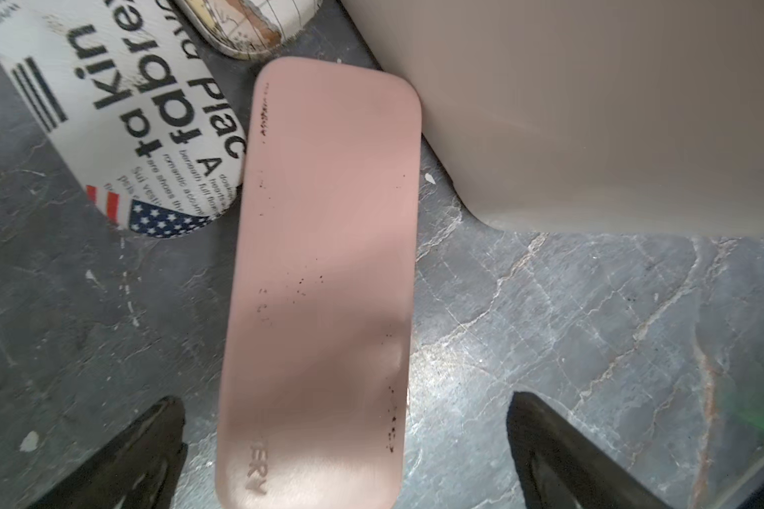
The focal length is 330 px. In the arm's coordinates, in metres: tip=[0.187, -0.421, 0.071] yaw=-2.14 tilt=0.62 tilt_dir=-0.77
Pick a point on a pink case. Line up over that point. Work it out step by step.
Pink case: at (320, 312)
Spot straight below the gripper: (337, 389)
Error right in the picture ~ -0.006 m
Error up in the picture ~ 0.026 m
Picture right, in the arm's axes = (cos(yaw), sin(yaw)) = (cos(-2.14), sin(-2.14)) = (-0.539, -0.842)
Picture up, in the arm's axes = (-sin(yaw), cos(yaw)) = (0.842, -0.539)
Move = error right * picture right + error up * picture up = -0.006 * (-0.539, -0.842) + 0.026 * (0.842, -0.539) = (0.025, -0.009) m
Goal = tip + move = (0.187, -0.421) + (0.025, -0.009) = (0.212, -0.430) m
Length of the move = sqrt(0.025**2 + (-0.009)**2) = 0.027 m
Lined up before the move (within 0.02 m)? 0.027 >= 0.02, so no
